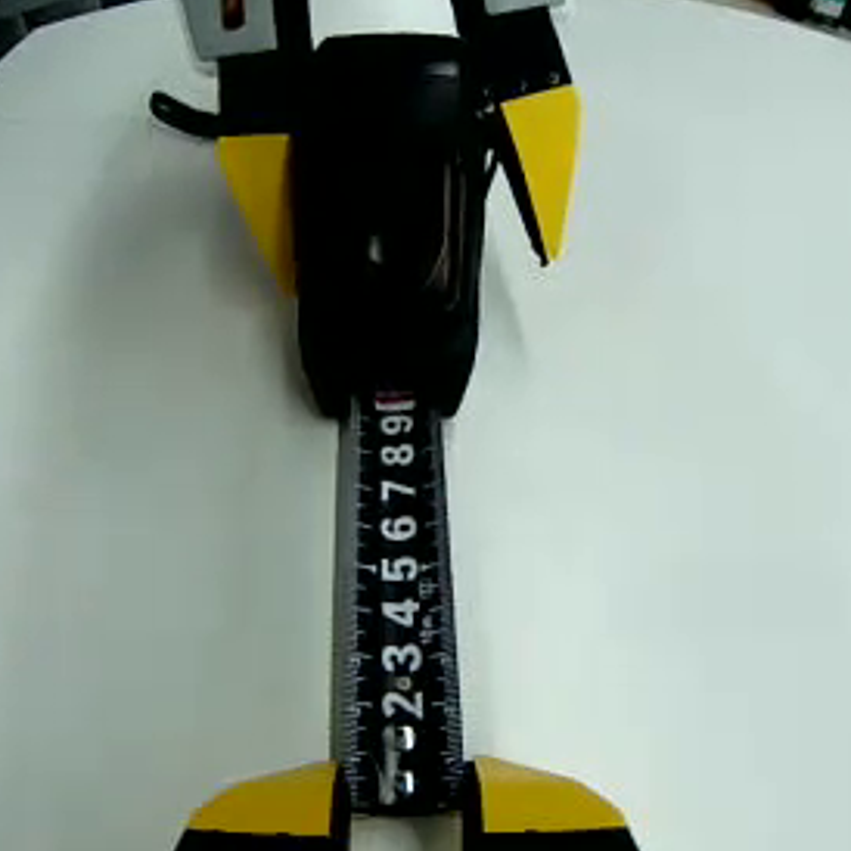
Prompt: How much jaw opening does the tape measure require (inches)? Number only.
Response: 0.9

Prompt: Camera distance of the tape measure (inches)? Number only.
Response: 4.6

